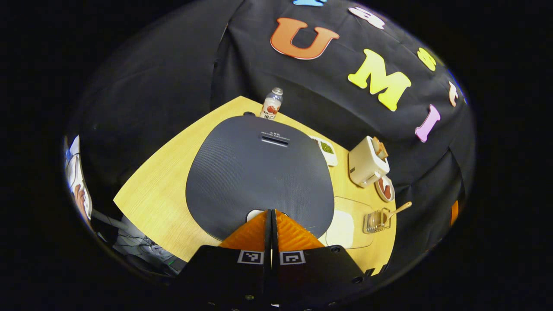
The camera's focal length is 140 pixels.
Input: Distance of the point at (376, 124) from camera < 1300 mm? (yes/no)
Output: Yes.
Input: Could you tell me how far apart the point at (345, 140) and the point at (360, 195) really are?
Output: 382 mm.
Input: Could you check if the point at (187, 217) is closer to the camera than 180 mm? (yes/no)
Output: No.
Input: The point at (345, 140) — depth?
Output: 715 mm.
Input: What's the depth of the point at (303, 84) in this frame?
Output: 578 mm.
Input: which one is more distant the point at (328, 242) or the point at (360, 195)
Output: The point at (360, 195).
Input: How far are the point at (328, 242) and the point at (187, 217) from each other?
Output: 368 mm.
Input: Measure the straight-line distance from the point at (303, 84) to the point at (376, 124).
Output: 468 mm.
